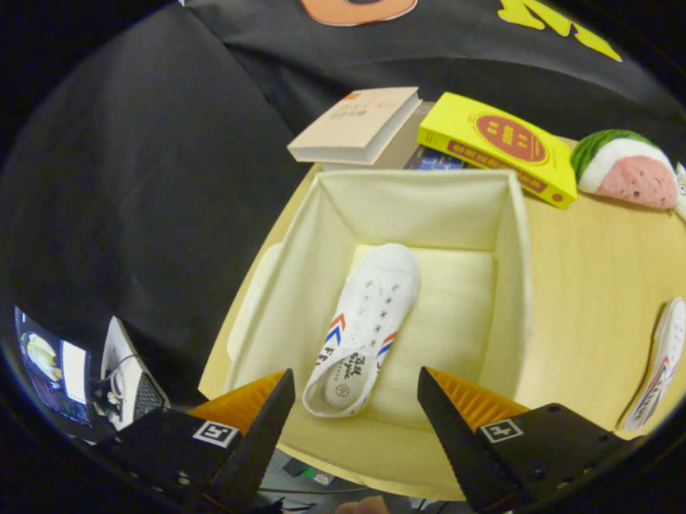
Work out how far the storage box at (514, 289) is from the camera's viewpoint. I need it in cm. ~15.6 cm
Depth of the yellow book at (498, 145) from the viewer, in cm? ~28.6 cm
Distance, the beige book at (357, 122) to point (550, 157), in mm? ~329 mm
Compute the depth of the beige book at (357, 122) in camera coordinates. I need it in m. ~0.350 m
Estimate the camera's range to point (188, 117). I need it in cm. ~46.1 cm
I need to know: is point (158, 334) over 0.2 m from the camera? Yes
